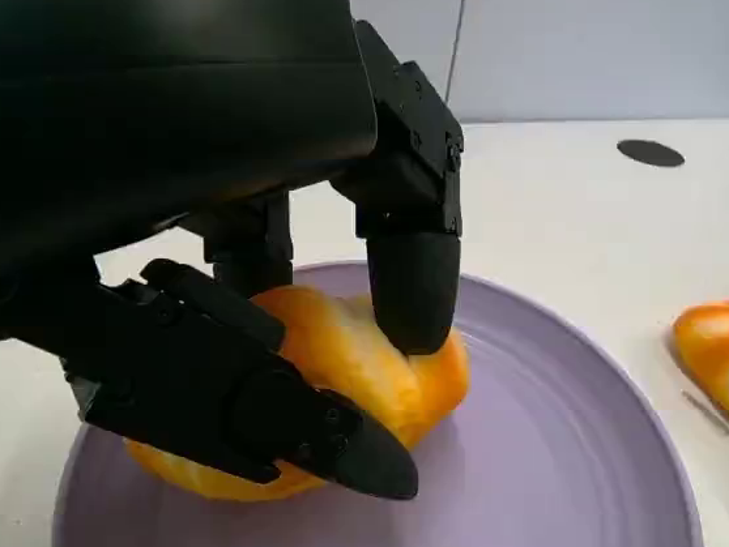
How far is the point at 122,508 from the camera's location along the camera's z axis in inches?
6.38

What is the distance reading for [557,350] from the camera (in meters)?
0.216

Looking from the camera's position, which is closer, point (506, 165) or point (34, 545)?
point (34, 545)

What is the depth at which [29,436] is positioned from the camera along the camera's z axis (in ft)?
0.635

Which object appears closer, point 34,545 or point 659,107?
point 34,545

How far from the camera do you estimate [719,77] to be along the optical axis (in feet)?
1.535

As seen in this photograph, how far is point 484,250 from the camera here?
0.987 feet

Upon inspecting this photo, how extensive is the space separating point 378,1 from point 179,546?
1.239ft

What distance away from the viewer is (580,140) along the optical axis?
436mm

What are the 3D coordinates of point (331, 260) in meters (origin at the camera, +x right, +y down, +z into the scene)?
(-0.018, -0.007, 0.292)

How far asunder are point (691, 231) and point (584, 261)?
93mm

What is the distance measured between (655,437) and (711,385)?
6.1 cm

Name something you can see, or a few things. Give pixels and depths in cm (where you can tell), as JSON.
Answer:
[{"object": "bread", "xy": [350, 362]}, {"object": "plate", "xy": [548, 454], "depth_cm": 18.7}]

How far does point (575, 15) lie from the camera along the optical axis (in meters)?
0.413

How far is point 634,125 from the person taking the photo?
0.468 m

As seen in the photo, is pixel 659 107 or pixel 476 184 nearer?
pixel 476 184

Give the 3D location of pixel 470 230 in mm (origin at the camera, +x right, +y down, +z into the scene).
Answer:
(66, -27, 317)

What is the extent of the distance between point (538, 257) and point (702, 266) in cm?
9.9
